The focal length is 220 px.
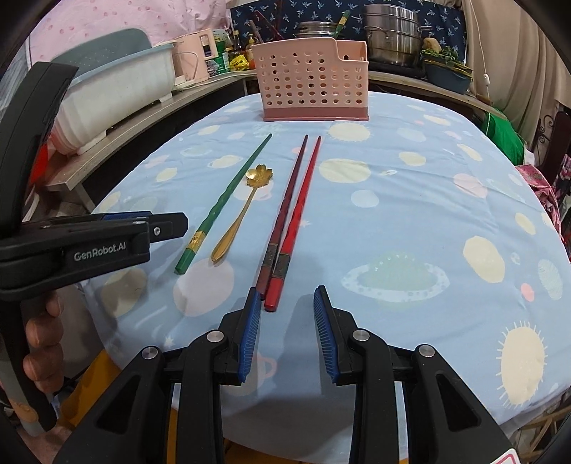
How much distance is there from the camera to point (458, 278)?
11.9 cm

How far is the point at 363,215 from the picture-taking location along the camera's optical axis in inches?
6.68

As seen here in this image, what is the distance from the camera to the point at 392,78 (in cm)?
57.4

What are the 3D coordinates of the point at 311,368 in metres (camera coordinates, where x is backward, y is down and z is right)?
(-0.100, 0.067, 0.013)

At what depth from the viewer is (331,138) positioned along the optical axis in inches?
10.59

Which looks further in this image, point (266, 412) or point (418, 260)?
point (418, 260)

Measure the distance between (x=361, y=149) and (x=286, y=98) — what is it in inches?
6.66

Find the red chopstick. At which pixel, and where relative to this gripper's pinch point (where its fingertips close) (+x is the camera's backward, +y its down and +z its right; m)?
(294,221), offset (-0.041, -0.050, 0.005)

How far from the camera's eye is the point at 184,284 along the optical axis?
0.15 metres

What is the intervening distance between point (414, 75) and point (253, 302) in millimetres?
1103

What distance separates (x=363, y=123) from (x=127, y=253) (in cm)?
34.4

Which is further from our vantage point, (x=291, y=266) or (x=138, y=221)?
(x=291, y=266)

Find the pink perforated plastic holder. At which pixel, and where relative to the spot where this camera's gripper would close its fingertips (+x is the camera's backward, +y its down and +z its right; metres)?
(310, 80), offset (-0.150, -0.284, 0.036)

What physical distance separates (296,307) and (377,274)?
2.22 inches

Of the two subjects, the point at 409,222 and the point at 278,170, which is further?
the point at 278,170

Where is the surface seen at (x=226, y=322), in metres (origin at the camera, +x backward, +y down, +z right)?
(-0.089, 0.036, -0.026)

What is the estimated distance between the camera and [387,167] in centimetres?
21.1

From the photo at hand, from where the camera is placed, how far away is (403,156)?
0.23 metres

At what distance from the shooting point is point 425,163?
21.2 centimetres
